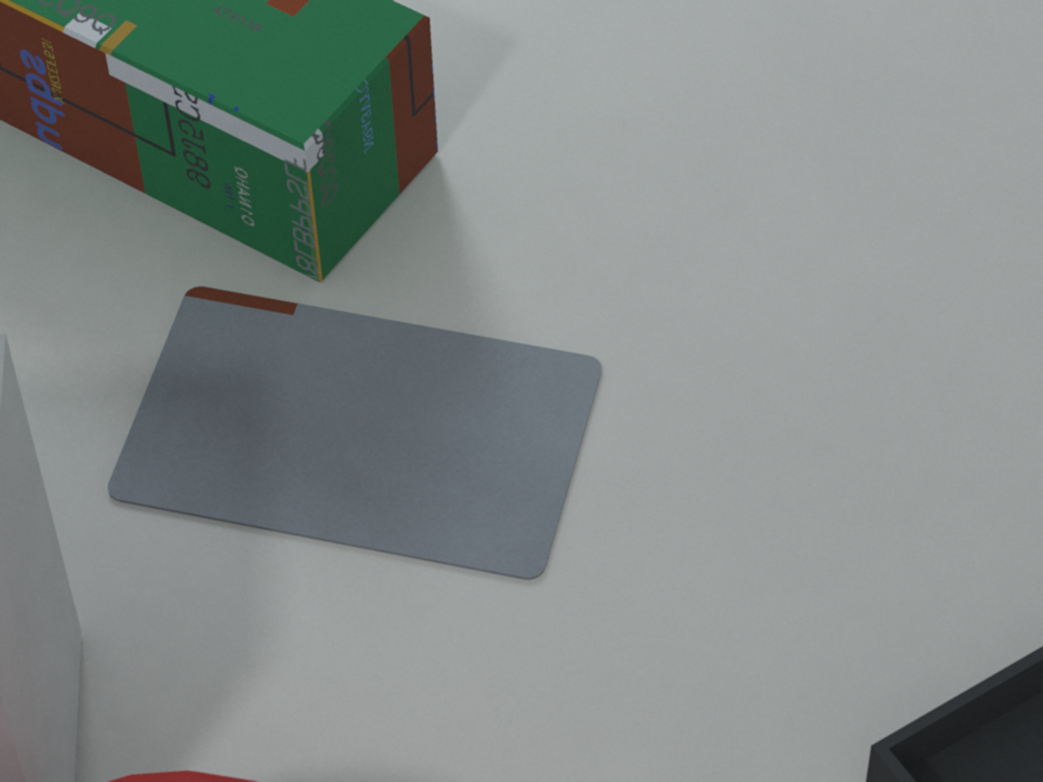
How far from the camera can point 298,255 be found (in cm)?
58.8

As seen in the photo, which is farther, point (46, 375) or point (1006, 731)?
point (46, 375)

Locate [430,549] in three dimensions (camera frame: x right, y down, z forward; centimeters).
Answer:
(-1.7, 3.0, 55.1)

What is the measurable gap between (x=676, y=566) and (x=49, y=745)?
0.124 m

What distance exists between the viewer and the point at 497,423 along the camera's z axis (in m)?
0.568

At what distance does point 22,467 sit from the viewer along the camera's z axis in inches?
18.93

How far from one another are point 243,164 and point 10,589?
139 mm

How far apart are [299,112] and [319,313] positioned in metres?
0.044

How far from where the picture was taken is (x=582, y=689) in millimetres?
532

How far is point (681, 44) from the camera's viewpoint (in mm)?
630

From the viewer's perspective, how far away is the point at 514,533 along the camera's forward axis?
0.553 m

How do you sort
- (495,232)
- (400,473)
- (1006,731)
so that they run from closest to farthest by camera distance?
(1006,731)
(400,473)
(495,232)

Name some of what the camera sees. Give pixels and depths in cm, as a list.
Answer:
- card (360,432): 56.8 cm

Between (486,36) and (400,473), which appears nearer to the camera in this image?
(400,473)

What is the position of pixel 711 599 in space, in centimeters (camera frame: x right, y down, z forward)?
(3.5, 3.9, 54.4)

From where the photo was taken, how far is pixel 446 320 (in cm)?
58.5

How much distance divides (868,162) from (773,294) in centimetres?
4.1

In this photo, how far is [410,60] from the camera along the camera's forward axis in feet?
1.908
